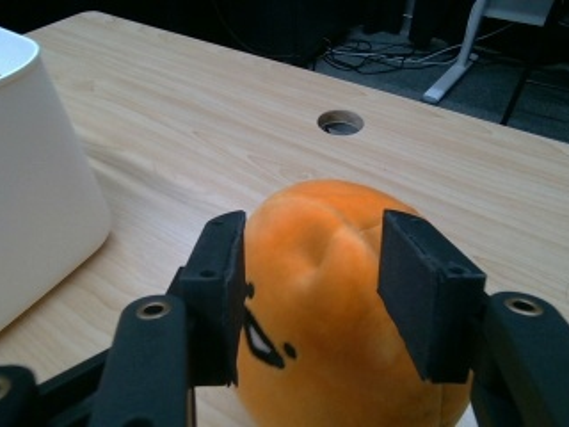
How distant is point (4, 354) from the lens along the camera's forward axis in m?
0.246

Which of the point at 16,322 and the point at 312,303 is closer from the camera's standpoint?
the point at 312,303

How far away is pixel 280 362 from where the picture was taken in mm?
132

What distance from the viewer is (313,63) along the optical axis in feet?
6.073

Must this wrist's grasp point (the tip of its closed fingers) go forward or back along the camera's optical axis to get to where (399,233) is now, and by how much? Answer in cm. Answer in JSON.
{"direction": "back", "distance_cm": 2.4}

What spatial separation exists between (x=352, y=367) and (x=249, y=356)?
43mm

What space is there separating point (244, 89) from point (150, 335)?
1.463 feet

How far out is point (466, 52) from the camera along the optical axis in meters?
1.701

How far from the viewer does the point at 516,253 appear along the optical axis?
0.960 ft

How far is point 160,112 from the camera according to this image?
1.444ft

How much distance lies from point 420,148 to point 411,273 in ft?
1.078

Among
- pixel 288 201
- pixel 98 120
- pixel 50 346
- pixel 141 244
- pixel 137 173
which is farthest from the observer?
pixel 98 120

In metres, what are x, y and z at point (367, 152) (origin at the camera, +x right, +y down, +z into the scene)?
(0.082, -0.061, 0.383)

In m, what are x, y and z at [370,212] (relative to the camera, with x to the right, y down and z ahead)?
(0.030, 0.000, 0.134)

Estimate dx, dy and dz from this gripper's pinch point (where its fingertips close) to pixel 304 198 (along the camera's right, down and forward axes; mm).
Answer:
(0, -14, 28)

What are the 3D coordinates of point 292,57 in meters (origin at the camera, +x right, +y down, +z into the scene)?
(0.036, -0.675, 1.675)

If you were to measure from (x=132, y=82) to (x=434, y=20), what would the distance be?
1.807 meters

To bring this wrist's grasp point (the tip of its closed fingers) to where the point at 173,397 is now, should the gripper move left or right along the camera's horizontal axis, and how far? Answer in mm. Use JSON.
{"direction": "left", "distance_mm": 22}

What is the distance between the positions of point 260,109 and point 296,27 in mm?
1318

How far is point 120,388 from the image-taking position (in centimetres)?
5.1

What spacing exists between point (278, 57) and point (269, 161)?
145.3cm

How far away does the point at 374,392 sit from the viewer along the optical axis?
117mm

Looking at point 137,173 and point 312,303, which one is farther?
point 137,173

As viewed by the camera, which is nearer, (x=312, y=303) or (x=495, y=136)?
(x=312, y=303)

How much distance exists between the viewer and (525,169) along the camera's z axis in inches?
14.08

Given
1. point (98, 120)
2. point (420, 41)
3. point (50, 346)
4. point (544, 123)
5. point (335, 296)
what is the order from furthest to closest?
point (420, 41), point (544, 123), point (98, 120), point (50, 346), point (335, 296)

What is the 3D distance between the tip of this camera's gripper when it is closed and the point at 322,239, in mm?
16
